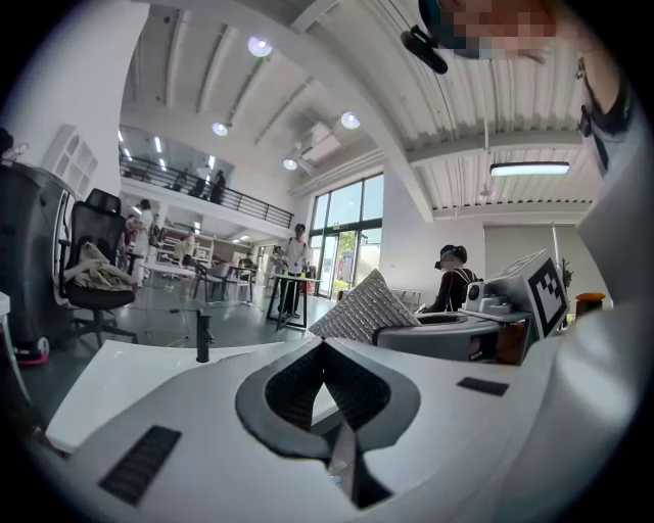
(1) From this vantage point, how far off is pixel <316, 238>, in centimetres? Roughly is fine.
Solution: 615 cm.
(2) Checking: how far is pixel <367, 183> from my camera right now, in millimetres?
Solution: 4950 mm.
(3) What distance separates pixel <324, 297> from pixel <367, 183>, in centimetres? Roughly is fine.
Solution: 427 cm.
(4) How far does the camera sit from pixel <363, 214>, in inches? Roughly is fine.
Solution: 190 in.
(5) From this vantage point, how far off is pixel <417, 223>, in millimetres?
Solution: 3279 mm.
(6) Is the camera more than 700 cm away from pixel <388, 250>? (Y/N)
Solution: N.
